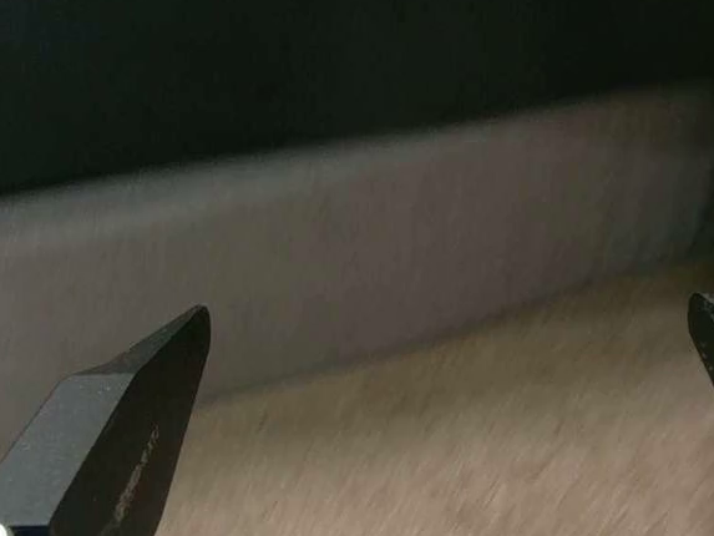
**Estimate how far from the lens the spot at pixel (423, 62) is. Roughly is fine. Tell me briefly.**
Seen from the camera, the spot at pixel (423, 62) lies at a depth of 44 centimeters.

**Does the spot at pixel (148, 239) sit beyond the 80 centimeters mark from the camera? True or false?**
false

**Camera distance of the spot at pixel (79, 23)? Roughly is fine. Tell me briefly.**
Relative to the camera, the spot at pixel (79, 23) sits at a depth of 41 centimeters.

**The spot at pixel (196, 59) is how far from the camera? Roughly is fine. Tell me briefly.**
From the lens, the spot at pixel (196, 59) is about 43 centimeters away.

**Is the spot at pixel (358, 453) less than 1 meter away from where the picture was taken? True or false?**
true

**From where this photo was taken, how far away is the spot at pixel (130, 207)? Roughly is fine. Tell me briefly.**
The depth of the spot at pixel (130, 207) is 47 centimeters.

